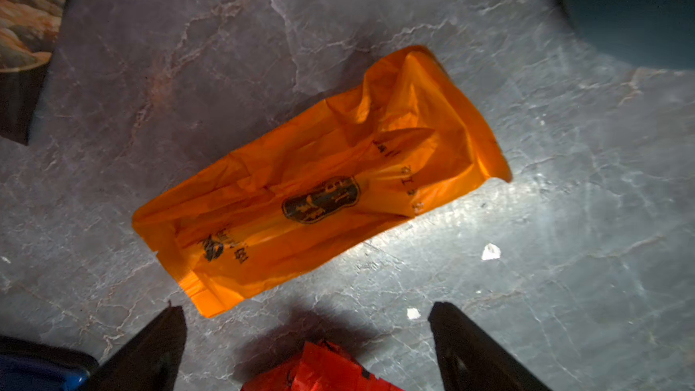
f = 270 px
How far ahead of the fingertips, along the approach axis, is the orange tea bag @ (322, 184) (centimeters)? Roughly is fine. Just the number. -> 2
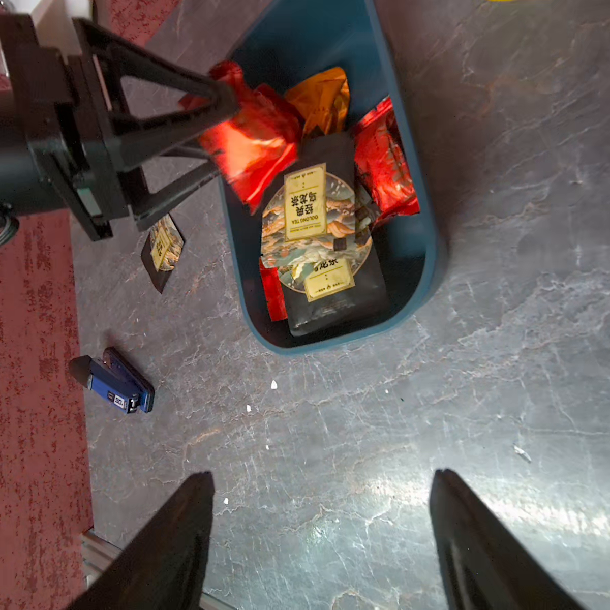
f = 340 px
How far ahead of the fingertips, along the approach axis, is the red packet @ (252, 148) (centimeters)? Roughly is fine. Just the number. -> 17
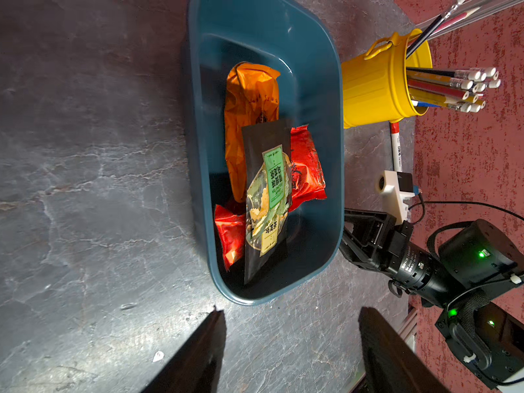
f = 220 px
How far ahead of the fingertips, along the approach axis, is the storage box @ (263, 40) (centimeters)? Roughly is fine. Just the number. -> 22
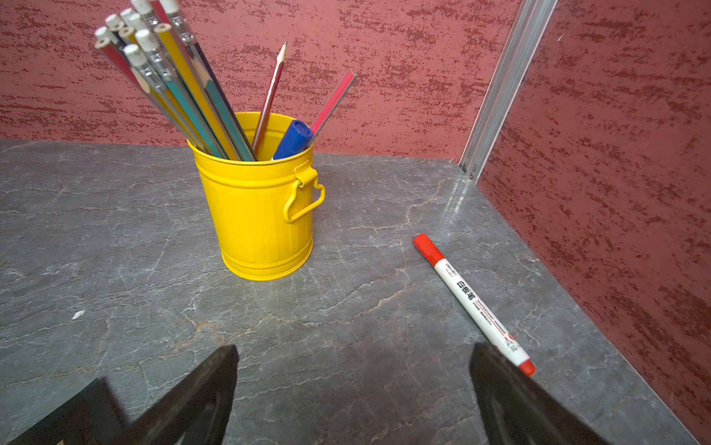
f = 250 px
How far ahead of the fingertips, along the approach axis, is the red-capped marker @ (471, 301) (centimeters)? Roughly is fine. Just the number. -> 11
